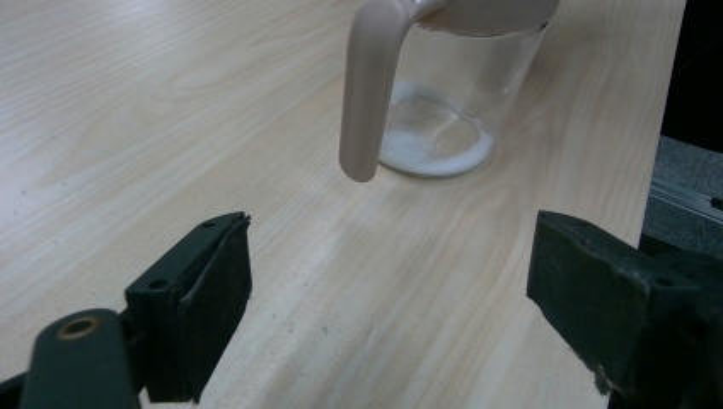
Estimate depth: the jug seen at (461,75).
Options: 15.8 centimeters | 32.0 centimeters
15.8 centimeters
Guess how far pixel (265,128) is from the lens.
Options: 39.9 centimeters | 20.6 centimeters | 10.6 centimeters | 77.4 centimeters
20.6 centimeters
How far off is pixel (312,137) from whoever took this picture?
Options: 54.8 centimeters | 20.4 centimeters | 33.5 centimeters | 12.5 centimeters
20.4 centimeters
